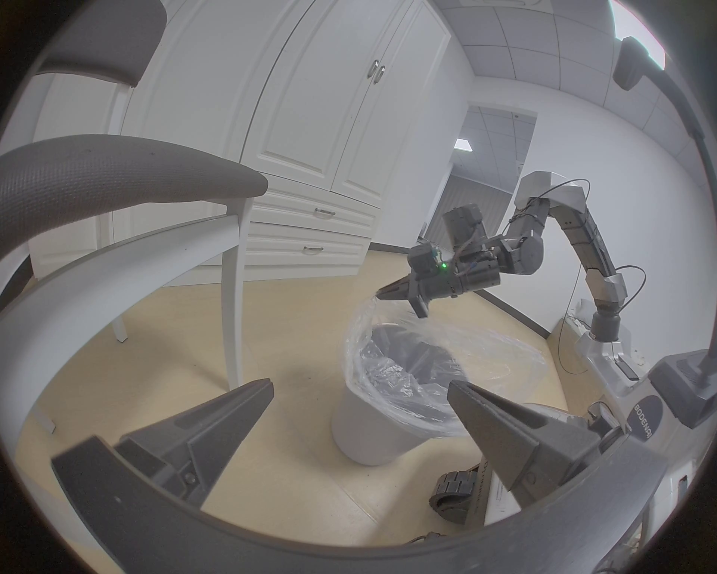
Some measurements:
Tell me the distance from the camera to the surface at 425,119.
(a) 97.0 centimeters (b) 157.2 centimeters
(b)

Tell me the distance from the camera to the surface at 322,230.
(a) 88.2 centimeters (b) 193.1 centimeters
(a)

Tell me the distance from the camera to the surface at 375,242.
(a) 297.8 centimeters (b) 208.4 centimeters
(b)

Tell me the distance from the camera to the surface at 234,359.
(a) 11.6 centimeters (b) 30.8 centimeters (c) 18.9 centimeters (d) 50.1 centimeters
(b)

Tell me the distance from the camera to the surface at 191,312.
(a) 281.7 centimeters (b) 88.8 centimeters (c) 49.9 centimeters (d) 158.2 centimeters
(c)

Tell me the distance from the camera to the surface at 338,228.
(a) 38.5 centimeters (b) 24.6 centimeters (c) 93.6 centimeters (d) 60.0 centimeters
(c)

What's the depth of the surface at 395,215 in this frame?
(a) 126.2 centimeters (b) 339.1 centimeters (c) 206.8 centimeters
(c)

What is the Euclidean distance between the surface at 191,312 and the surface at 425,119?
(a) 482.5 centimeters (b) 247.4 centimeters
(b)

